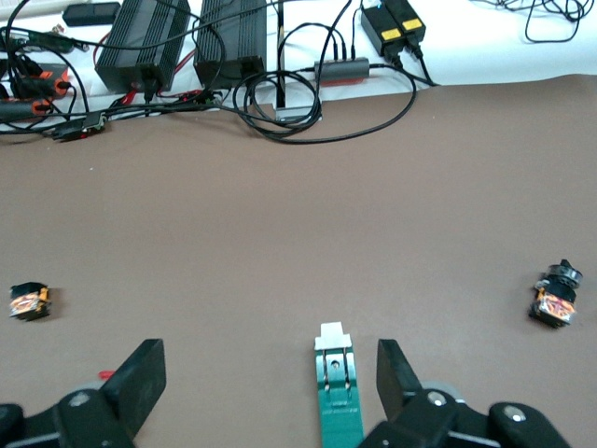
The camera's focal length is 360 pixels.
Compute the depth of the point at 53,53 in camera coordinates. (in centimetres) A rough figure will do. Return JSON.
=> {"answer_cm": 73}
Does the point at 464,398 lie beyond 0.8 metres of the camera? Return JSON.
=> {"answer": false}
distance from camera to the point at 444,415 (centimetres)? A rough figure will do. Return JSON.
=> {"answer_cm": 10}
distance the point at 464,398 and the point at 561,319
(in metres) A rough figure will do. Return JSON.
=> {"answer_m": 0.14}
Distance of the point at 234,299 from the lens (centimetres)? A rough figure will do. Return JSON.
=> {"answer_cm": 47}
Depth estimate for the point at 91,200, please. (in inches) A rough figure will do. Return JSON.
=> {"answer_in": 22}
